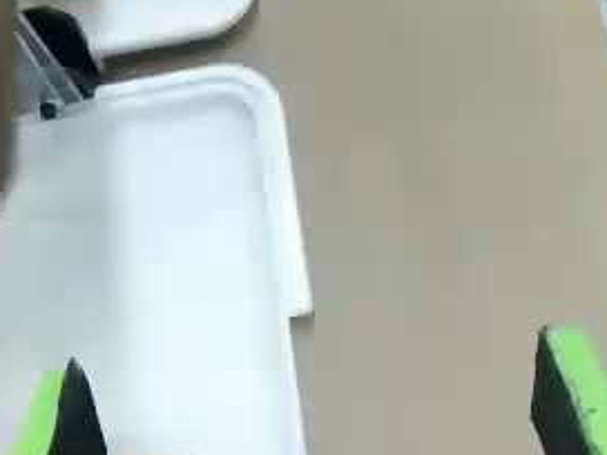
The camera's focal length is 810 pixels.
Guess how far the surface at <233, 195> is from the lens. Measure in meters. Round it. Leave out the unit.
0.53
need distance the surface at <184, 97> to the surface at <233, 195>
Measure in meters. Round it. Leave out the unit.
0.08
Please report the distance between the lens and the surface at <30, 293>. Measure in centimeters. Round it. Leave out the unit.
51
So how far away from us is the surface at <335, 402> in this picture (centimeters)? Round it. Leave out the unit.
48
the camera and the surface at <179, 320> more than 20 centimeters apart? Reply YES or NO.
YES
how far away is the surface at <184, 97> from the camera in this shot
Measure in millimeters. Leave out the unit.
539
